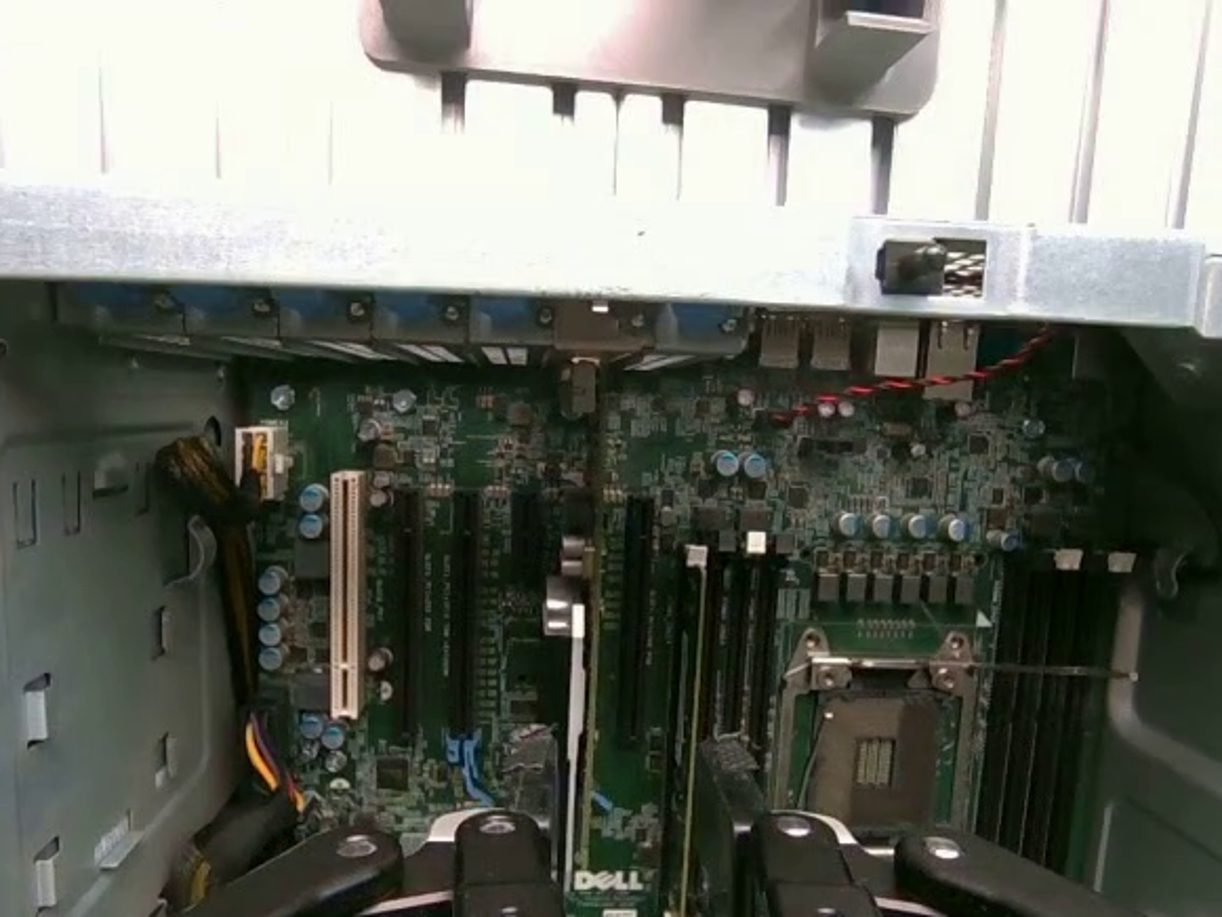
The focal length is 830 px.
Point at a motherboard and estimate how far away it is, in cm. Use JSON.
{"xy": [440, 608], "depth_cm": 30.0}
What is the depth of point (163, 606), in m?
0.239
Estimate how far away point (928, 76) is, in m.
0.302
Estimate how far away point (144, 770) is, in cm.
23.0
